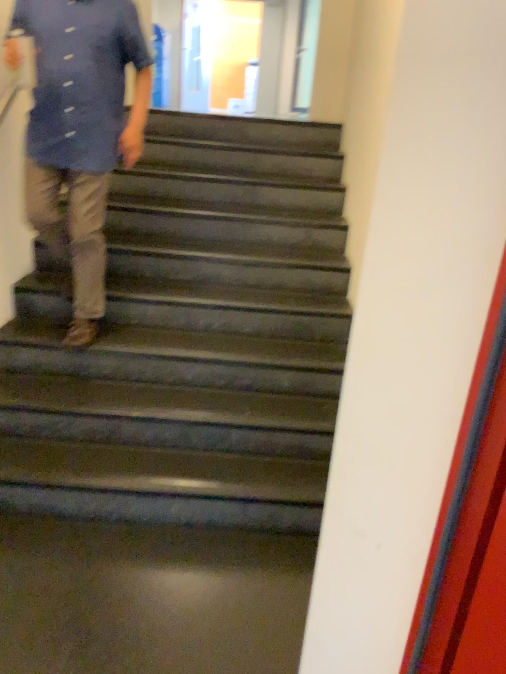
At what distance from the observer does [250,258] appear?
297 centimetres

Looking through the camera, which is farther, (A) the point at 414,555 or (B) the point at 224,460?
(B) the point at 224,460

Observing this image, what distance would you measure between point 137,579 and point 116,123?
1.76 metres

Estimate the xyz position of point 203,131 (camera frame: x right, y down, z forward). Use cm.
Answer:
(-33, -132, 372)

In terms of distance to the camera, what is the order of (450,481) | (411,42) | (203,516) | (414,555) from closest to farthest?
(450,481), (411,42), (414,555), (203,516)

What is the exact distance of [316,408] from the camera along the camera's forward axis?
97.0 inches

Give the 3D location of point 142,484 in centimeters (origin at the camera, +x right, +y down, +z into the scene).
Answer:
(-42, 60, 216)

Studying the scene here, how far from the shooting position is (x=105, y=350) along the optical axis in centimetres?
256

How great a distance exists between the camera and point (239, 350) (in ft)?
8.55

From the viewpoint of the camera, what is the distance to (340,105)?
3854 mm

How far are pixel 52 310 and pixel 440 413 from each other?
2.28 metres

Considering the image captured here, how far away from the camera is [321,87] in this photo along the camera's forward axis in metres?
4.15

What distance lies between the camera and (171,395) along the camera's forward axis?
8.05 feet

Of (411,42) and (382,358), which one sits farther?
(382,358)

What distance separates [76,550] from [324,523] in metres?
1.31

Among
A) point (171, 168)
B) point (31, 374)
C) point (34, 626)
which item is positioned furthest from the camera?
point (171, 168)

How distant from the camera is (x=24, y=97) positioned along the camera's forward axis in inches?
93.9

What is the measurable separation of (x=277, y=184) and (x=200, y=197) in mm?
476

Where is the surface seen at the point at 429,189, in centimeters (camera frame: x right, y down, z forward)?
(24, -19, 76)

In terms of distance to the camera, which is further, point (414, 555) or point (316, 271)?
point (316, 271)

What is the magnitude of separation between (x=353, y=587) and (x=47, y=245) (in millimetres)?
2313

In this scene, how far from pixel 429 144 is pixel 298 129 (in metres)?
3.17

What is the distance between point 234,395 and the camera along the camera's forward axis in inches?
98.0
